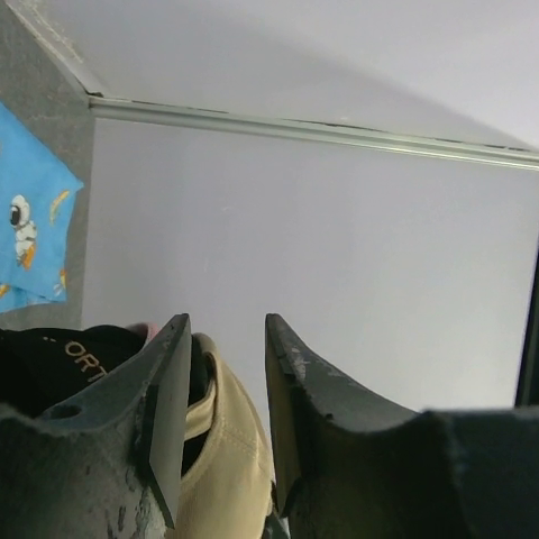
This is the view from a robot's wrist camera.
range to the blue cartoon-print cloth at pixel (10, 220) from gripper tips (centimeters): 37
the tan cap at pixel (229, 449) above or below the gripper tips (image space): below
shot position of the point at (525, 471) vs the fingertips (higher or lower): lower
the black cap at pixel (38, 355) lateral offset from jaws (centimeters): 10 left
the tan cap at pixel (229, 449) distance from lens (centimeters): 23
